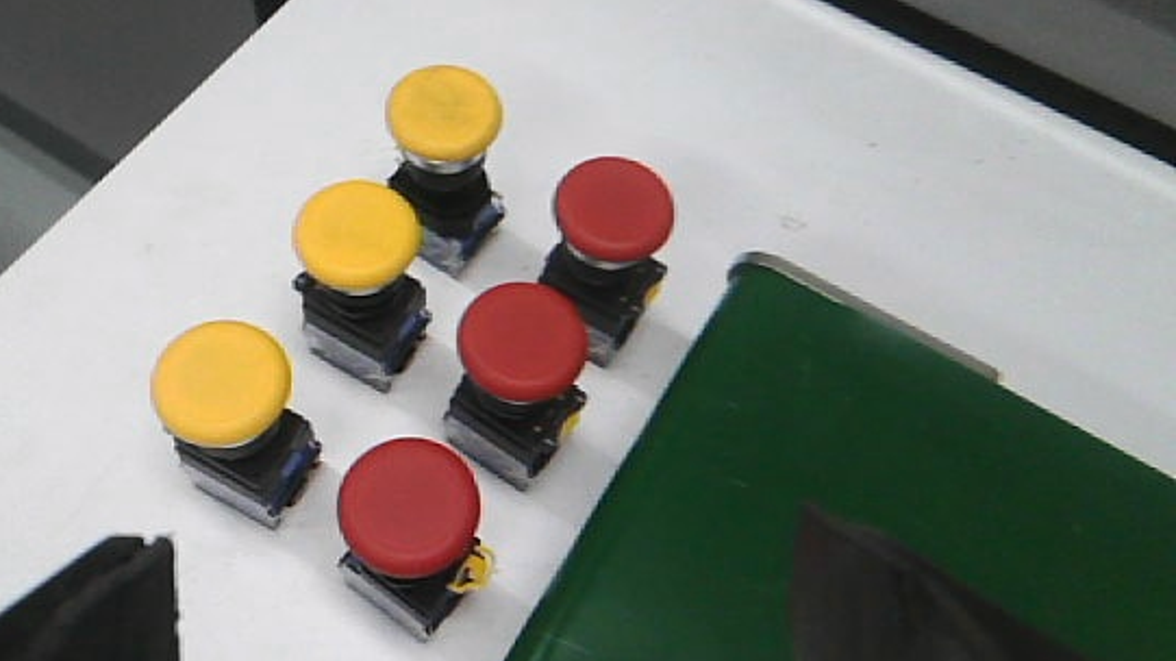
Since the yellow button at pixel <222, 379> won't move, the red button at pixel <409, 496> must go to the left in the image to meet it.
Considering only the image's vertical axis, the way the red button at pixel <409, 496> lies from the yellow button at pixel <222, 379> is down.
